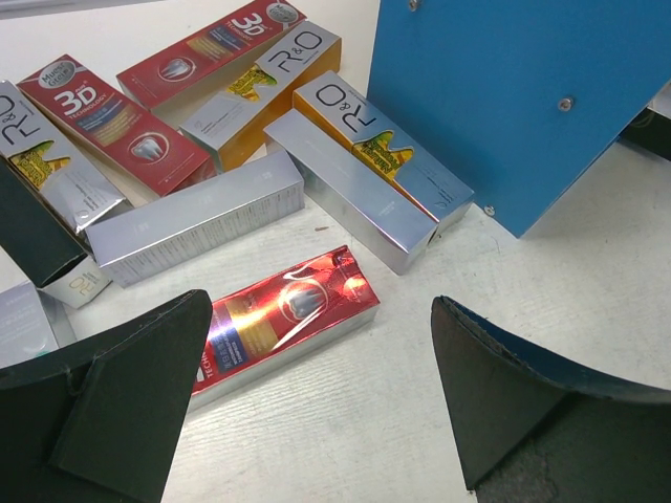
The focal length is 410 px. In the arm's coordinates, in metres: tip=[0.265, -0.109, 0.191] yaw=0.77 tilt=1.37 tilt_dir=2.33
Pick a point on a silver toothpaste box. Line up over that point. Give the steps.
Silver toothpaste box: at (161, 235)
Where the gripper would land: (316, 389)
Gap right in the picture ≈ -0.120 m
Gap up in the picture ≈ 0.100 m
Picture right, in the arm's axes = (cos(yaw), sin(yaw)) = (cos(0.77), sin(0.77)) = (0.718, 0.696)
Picture up, in the arm's axes = (-sin(yaw), cos(yaw)) = (-0.696, 0.718)
Move = gap right × picture right + gap up × picture up = -0.120 × (0.718, 0.696) + 0.100 × (-0.696, 0.718) = (-0.156, -0.012) m
Goal = tip + move = (0.265, -0.109) + (-0.156, -0.012) = (0.109, -0.121) m
Length of the move = √((-0.156)² + (-0.012)²) = 0.156 m
Lined up already (within 0.02 m)? 0.156 ≥ 0.02, so no
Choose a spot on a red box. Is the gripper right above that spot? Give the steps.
Red box: at (91, 110)
Where the gripper would land: (316, 389)
Gap right in the picture ≈ -0.210 m
Gap up in the picture ≈ 0.226 m
Picture right, in the arm's axes = (cos(yaw), sin(yaw)) = (cos(0.77), sin(0.77)) = (0.718, 0.696)
Picture up, in the arm's axes = (-sin(yaw), cos(yaw)) = (-0.696, 0.718)
Move = gap right × picture right + gap up × picture up = -0.210 × (0.718, 0.696) + 0.226 × (-0.696, 0.718) = (-0.308, 0.016) m
Goal = tip + move = (0.265, -0.109) + (-0.308, 0.016) = (-0.043, -0.093) m
Length of the move = √((-0.308)² + 0.016²) = 0.308 m
Lined up (within 0.02 m)? 0.308 ≥ 0.02, so no
